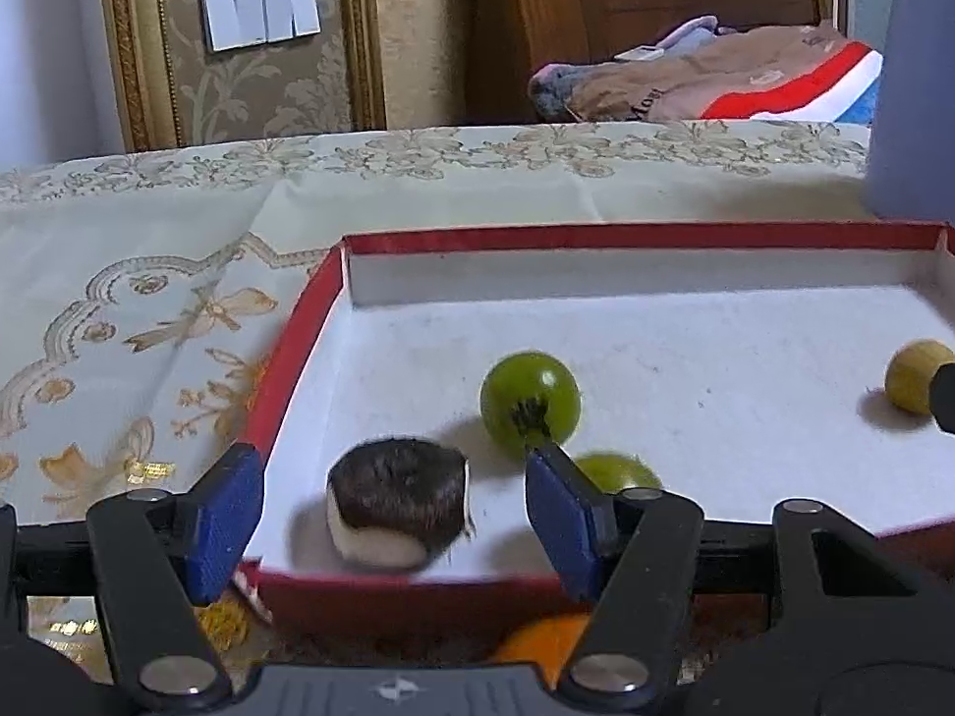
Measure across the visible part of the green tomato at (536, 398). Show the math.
Real size: about 3.2 cm
Endpoints: (484, 423), (574, 381)
Size in the image = sqrt((574 - 484)^2 + (423 - 381)^2) = 99 px
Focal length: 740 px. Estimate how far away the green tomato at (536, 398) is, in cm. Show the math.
Distance from the camera = focal length * real size / size in the image = 740 * 3.2 / 99 = 23.9 cm
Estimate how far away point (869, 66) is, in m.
1.533
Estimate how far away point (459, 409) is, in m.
0.267
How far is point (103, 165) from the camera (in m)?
0.613
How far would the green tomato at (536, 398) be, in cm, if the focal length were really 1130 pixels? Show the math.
Distance from the camera = focal length * real size / size in the image = 1130 * 3.2 / 99 = 36.5 cm
